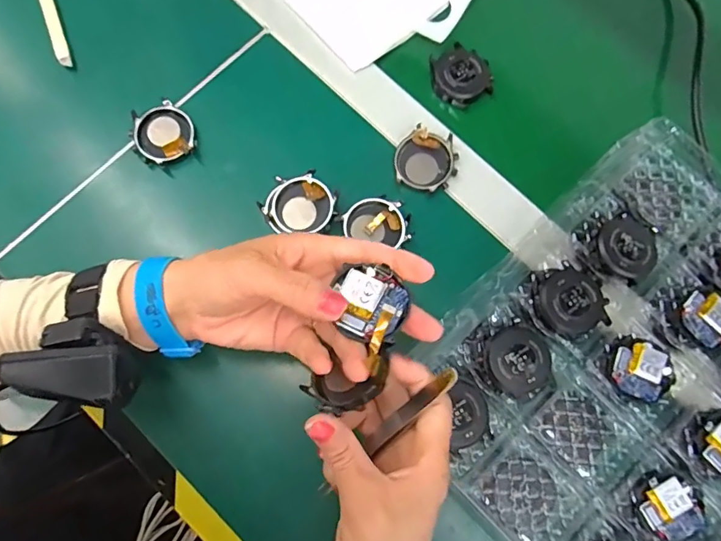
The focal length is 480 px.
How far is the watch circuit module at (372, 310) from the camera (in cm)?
24.9
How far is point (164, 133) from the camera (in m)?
0.36
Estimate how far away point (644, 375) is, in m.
0.33
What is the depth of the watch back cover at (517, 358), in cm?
32.5
